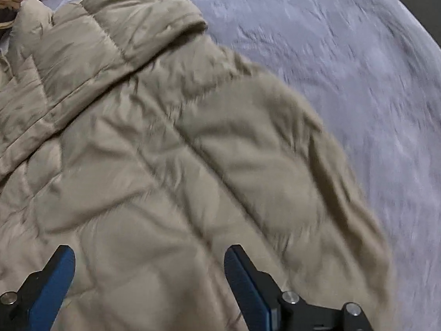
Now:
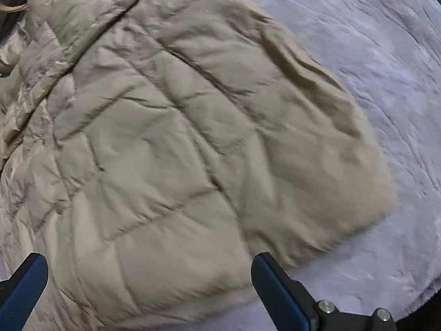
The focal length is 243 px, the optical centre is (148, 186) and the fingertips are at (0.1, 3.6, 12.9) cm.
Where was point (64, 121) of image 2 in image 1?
[48, 208]
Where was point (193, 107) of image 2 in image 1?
[221, 245]
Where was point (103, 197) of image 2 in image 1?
[101, 320]
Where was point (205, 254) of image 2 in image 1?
out of view
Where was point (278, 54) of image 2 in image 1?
[329, 186]
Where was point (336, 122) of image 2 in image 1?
[369, 281]
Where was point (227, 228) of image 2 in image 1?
out of view
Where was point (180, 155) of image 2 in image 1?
[198, 301]
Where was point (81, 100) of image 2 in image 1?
[69, 188]
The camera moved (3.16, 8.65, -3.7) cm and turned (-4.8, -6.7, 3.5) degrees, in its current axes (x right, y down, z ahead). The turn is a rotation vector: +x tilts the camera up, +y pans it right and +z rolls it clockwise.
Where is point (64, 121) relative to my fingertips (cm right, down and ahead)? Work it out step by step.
Match in image 1: (48, 208)
Lens distortion: too large to triangulate
Estimated depth ≈ 28.8 cm
Right of the camera ≈ -10.6 cm
Down from the camera ≈ -8.3 cm
From the fingertips = (right, down, depth) - fingertips = (-10.6, -8.3, 28.8) - (0.1, 3.6, 12.9) = (-10.7, -11.9, 15.9) cm
If I closed now, would that point be between the fingertips? no
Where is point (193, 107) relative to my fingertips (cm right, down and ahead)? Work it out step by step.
Match in image 1: (221, 245)
Lens distortion: small
Without the rotation = (221, 245) rotated by (4.8, 6.7, -3.5) degrees = (255, 220)
Disparity in y = 220 - 107 = 113 px
Pixels from centre = 220 - 186 = 34 px
Depth = (focal length · move down - pixels from centre · move ahead) / disparity = (243 · 8.65 - 34 · (-3.7)) / 113 = (2101.95 - (-125.8)) / 113 = 2227.75 / 113 = 19.7 cm
Right of the camera ≈ 3.9 cm
Down from the camera ≈ -6.7 cm
From the fingertips = (right, down, depth) - fingertips = (3.9, -6.7, 19.7) - (0.1, 3.6, 12.9) = (3.8, -10.3, 6.8) cm
If I closed now, would that point be between the fingertips? no
